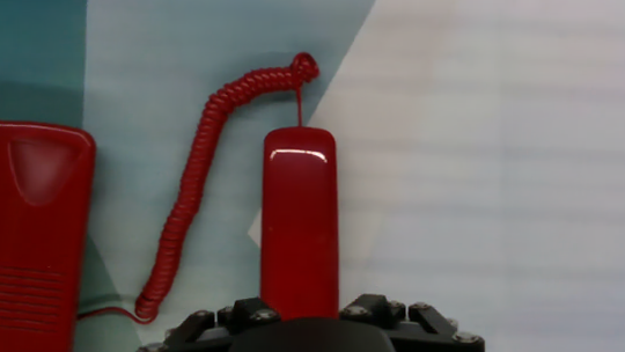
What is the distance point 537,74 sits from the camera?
337 mm

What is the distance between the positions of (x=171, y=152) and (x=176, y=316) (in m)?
0.110

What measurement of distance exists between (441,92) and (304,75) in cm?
9.0

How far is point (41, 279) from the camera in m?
0.304

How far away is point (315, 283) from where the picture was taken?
12.40 inches

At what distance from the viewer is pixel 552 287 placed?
1.175ft

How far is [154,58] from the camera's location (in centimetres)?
32.6

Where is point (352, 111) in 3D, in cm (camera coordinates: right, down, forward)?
(2.6, -4.1, 33.6)

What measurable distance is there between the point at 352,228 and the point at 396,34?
0.422 feet

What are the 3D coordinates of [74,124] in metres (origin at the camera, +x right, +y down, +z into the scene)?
(-0.149, -0.032, 0.329)

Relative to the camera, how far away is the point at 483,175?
34.5 cm

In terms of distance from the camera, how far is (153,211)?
33.9 cm

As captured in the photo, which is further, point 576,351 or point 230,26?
point 576,351

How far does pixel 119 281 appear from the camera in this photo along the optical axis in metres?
0.345

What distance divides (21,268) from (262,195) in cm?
14.3

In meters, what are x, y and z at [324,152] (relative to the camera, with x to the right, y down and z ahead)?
(0.007, -0.014, 0.313)

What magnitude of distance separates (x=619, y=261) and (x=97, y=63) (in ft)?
1.204

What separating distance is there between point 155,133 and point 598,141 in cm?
28.8

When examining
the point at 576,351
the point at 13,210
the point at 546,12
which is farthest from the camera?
the point at 576,351

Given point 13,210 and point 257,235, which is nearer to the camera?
point 13,210

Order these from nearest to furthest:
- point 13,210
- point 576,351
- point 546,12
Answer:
point 13,210
point 546,12
point 576,351

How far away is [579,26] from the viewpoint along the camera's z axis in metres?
0.334

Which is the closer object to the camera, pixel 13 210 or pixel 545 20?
pixel 13 210
